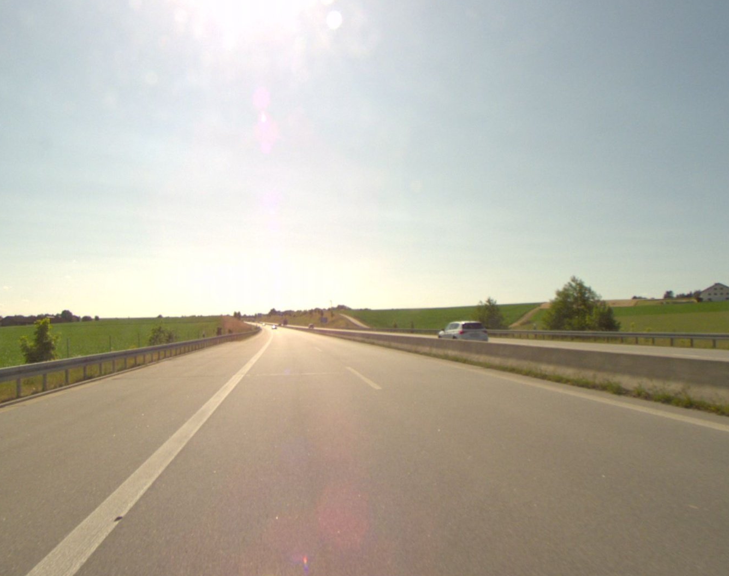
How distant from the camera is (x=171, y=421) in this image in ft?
27.1

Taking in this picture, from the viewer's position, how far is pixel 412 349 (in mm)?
27141

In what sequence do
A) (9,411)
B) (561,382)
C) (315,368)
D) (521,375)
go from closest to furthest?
(9,411)
(561,382)
(521,375)
(315,368)

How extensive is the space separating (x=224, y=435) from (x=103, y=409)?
402cm

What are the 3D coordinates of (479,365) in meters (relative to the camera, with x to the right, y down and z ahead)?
(3.76, 2.73, 17.91)

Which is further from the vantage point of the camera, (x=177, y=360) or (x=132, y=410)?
(x=177, y=360)

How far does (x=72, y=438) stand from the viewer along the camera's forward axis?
6986 millimetres

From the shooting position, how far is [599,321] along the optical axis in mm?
42745

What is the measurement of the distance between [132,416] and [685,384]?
9.97 metres

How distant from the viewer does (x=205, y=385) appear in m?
13.5

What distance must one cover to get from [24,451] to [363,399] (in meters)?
6.46

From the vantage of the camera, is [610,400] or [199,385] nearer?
[610,400]

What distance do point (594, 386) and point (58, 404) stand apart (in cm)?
1206

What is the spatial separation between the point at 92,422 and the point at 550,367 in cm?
1122

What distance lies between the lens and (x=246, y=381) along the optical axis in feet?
47.3

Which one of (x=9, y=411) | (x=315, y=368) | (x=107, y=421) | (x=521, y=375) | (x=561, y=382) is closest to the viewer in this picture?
(x=107, y=421)

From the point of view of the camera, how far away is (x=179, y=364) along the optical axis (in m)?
21.1

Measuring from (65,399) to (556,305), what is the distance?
44.3 metres

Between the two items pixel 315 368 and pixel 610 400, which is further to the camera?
pixel 315 368

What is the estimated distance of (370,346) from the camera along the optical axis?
32481 mm

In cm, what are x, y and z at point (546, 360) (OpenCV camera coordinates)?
(468, 199, 1413)

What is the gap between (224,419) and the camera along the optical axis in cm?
848

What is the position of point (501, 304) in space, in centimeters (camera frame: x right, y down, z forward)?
(1566, 221, 6373)
